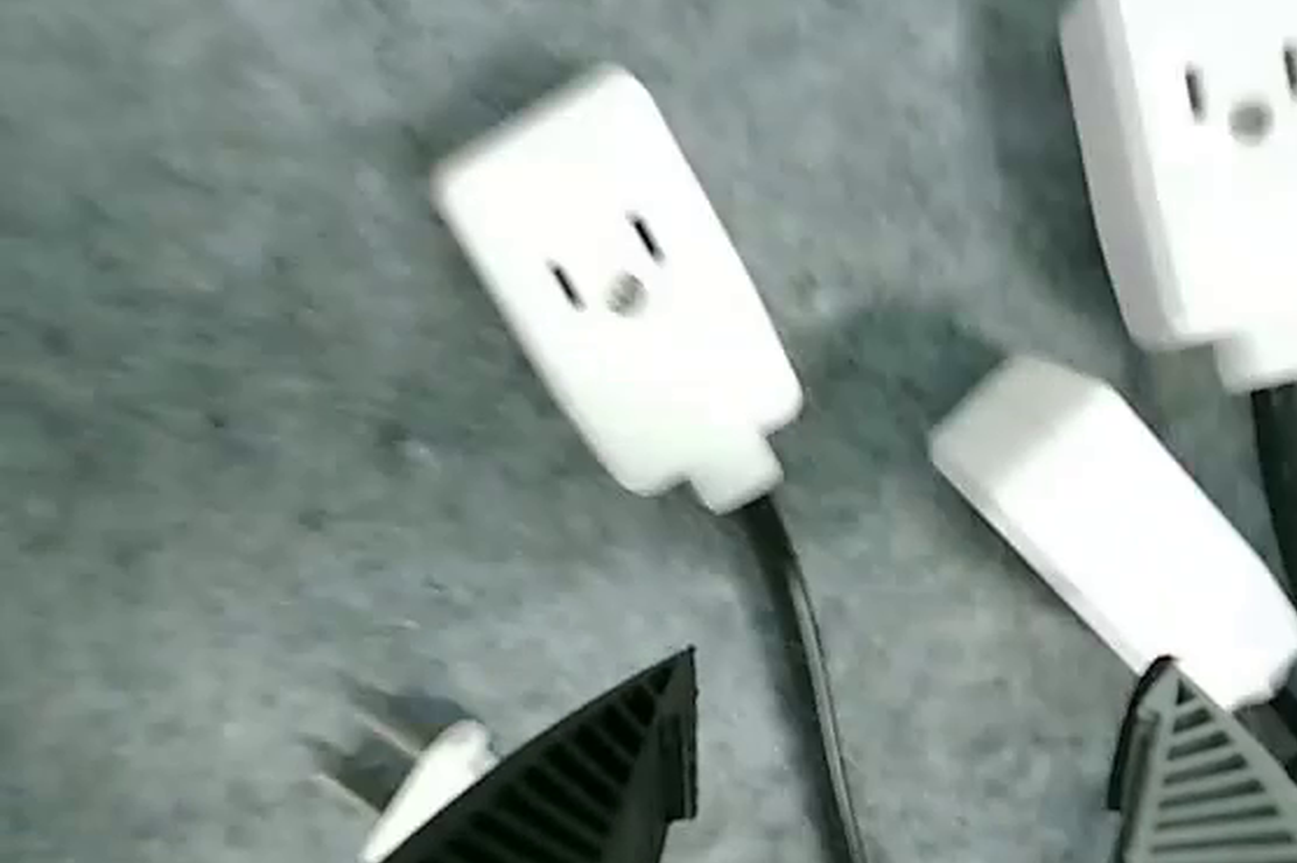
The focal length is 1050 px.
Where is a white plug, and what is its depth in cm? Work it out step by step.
Pixel: (584, 220)
Edges: (522, 115), (751, 497)
Size in the image = sqrt((751 - 522)^2 + (497 - 115)^2) = 445 px
Physical size ≈ 5.7 cm
Distance = focal length * physical size / size in the image = 1050 * 5.7 / 445 = 13.4 cm
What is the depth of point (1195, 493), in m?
0.138
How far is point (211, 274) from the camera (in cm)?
15.3
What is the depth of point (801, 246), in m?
0.150
